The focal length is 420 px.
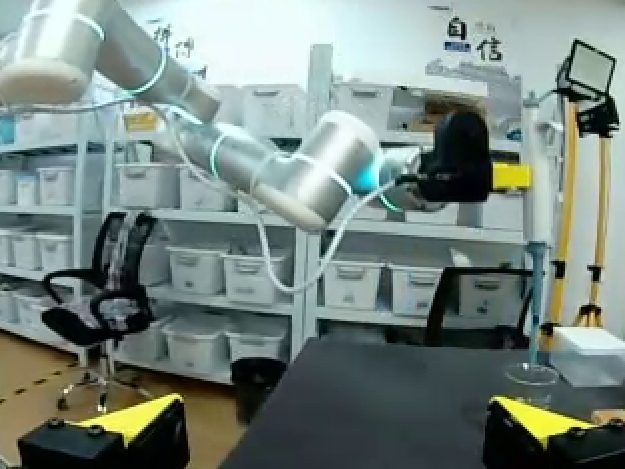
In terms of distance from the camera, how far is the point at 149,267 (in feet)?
6.996

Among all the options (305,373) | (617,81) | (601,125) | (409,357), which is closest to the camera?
(305,373)

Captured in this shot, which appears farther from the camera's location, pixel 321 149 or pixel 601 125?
pixel 601 125

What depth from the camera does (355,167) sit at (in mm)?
628

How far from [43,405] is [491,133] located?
9.360ft

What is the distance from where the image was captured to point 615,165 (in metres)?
2.084

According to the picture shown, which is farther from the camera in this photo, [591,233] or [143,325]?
[591,233]

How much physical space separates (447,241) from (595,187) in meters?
1.025

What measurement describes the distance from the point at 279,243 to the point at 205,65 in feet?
4.313

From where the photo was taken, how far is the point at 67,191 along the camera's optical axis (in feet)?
7.468

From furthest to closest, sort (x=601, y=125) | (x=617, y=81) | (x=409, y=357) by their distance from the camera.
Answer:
(x=617, y=81) → (x=601, y=125) → (x=409, y=357)

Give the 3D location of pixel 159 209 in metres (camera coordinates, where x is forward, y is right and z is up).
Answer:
(2.105, -0.800, 0.136)

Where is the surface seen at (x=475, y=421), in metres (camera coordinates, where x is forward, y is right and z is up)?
(0.446, 0.195, -0.225)

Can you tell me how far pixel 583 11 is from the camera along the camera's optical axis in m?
2.077

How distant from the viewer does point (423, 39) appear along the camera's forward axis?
7.587 feet

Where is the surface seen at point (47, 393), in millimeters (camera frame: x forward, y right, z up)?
(1813, -1431, -820)

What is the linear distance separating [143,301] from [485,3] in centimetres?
260.0

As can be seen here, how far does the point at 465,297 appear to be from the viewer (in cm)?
138.2

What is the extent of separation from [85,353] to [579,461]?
2.756 meters

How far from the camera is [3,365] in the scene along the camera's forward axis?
202.9 centimetres

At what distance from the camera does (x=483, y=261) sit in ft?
7.043

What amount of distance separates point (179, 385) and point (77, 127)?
5.344 ft

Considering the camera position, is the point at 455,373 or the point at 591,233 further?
the point at 591,233
